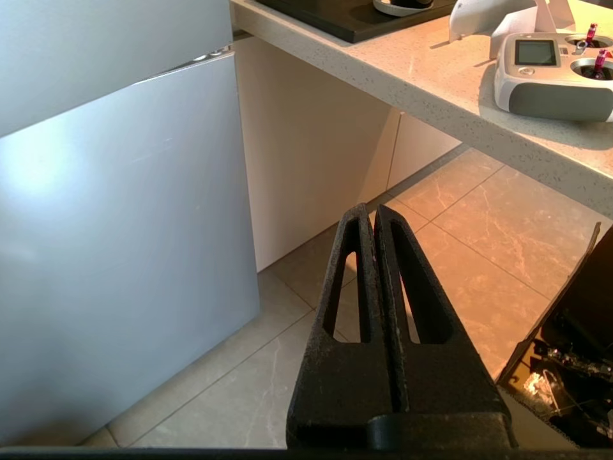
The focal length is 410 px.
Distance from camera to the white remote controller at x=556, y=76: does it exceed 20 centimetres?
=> Yes.
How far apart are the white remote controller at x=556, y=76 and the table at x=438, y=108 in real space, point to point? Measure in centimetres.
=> 13 centimetres.
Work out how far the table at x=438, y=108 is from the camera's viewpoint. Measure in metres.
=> 0.51 metres.
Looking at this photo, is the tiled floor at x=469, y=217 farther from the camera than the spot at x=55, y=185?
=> Yes.
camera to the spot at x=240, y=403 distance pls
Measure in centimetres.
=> 109 centimetres.
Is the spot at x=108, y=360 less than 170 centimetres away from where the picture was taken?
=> Yes.
